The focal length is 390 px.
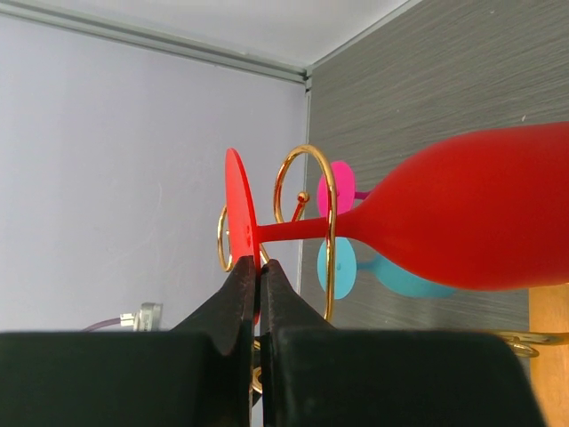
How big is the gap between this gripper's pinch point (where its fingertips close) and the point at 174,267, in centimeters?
69.3

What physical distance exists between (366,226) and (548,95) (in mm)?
367

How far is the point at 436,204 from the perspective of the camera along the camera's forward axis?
16.0 centimetres

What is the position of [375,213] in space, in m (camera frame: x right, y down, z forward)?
(0.039, 0.000, 0.168)

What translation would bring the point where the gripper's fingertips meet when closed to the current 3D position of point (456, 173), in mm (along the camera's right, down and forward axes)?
(82, -37, 14)

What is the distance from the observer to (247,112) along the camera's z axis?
870 mm

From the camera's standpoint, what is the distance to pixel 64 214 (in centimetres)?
70.3

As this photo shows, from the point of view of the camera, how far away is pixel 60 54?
2.283 feet

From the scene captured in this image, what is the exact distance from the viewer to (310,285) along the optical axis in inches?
31.47

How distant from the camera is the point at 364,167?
0.671 meters

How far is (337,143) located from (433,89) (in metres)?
0.230

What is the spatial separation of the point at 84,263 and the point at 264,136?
1.535ft

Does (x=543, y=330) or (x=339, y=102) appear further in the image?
(x=339, y=102)

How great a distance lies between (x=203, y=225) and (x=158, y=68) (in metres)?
0.337

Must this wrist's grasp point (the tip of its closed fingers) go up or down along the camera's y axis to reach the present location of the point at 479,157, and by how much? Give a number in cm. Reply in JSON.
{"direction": "up", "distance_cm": 4.4}

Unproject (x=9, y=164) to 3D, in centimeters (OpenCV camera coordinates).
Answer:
(-49.5, -8.9, 66.2)

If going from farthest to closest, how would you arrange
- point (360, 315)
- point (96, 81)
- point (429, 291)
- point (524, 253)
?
point (96, 81)
point (360, 315)
point (429, 291)
point (524, 253)

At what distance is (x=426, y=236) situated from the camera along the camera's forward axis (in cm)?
16.1

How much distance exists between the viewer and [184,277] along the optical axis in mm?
809

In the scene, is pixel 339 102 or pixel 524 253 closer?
pixel 524 253

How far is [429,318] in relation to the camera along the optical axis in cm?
52.8

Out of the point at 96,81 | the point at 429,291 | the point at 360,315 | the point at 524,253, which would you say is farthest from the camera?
the point at 96,81

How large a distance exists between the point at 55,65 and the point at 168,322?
548 mm

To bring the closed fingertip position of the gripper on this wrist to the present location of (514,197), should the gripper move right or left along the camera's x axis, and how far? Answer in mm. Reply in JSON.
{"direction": "right", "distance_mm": 103}

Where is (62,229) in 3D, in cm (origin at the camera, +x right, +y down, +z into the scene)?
(-41.9, 3.1, 70.2)

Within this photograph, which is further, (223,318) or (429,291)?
(429,291)

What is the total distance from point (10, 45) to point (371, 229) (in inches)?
30.90
